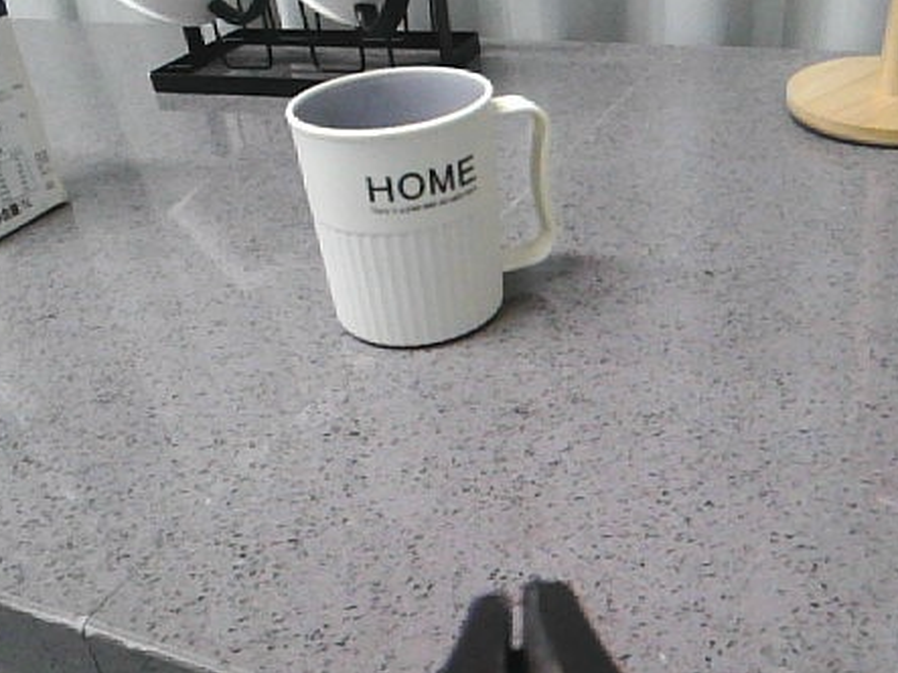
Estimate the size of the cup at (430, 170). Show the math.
Real size ≈ 11.4 cm
Edges: (404, 67), (470, 329)
Size in the image = √((470 - 404)² + (329 - 67)²) = 270 px
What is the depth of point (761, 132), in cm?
60.2
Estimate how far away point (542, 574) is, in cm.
31.0
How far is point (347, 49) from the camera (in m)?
0.818
